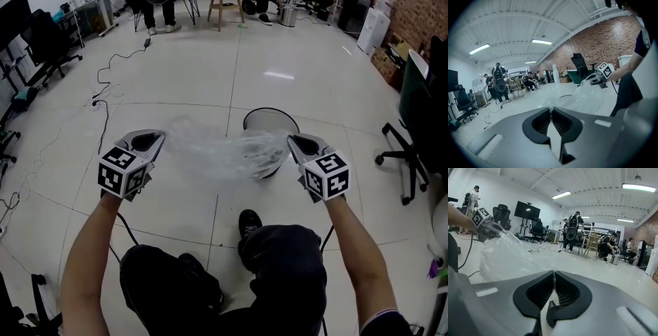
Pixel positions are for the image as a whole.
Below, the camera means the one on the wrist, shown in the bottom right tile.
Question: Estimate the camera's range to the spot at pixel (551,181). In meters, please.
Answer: 1.84

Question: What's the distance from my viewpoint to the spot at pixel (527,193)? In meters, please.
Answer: 2.49

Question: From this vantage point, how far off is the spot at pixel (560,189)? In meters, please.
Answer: 2.37

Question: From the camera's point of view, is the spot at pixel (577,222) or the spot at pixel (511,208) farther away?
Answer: spot at pixel (511,208)

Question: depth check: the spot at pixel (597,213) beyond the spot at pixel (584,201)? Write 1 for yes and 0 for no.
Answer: 1

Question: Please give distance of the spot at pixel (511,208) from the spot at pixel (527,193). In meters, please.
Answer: 1.17

